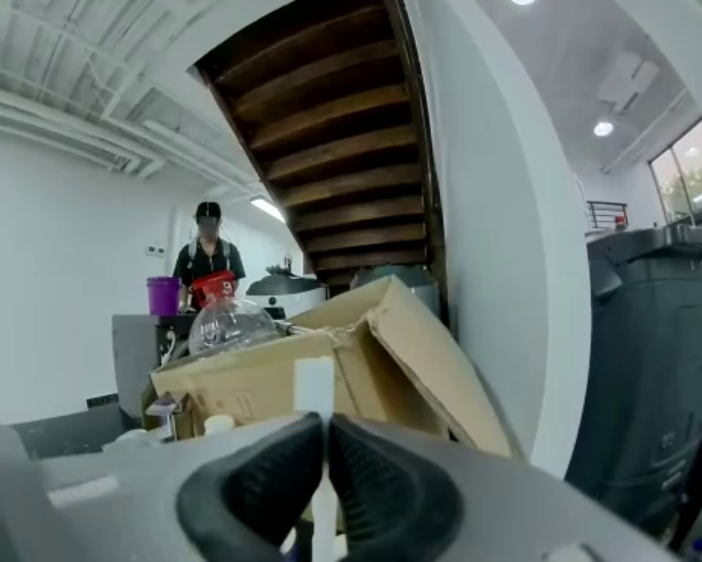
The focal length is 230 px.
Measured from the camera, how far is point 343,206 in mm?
1981

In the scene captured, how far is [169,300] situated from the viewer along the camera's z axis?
32.66 inches

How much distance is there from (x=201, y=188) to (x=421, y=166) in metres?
2.48

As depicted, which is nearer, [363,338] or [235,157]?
[363,338]

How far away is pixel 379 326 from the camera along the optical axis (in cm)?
17.1

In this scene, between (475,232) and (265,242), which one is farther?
(265,242)

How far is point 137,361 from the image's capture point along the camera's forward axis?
590mm

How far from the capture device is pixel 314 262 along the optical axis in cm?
245.4

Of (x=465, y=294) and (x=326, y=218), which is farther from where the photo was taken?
(x=326, y=218)

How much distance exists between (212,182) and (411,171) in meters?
2.29

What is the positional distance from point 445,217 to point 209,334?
2.05 meters

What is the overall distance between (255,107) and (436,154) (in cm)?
143.9

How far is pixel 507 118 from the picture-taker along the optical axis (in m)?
0.42

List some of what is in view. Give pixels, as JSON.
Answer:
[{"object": "white toothbrush", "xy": [317, 521]}]

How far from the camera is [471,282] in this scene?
3.585 ft

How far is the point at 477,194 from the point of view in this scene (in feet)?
2.73

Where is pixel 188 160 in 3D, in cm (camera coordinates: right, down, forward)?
(-154.4, -121.0, 180.2)

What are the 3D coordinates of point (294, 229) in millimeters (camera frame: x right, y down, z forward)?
(-525, -495, 2114)
